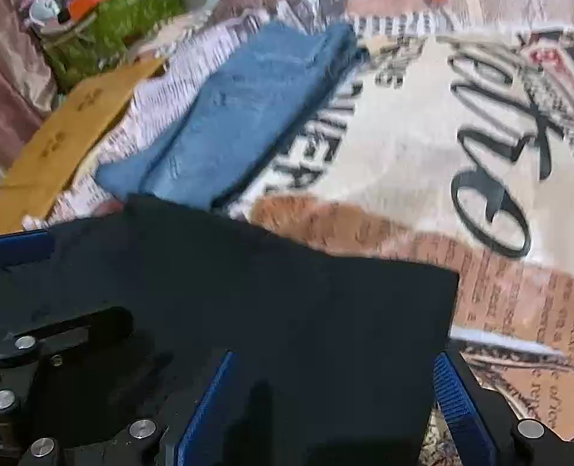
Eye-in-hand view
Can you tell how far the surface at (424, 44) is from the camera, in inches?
About 12.5 in
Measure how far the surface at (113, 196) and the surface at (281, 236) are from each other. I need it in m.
About 0.266 m
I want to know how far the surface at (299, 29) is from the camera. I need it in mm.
About 447 mm
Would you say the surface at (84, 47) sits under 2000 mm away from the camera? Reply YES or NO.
YES
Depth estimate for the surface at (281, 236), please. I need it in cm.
About 22.1 cm
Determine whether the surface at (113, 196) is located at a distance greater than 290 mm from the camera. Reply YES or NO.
YES
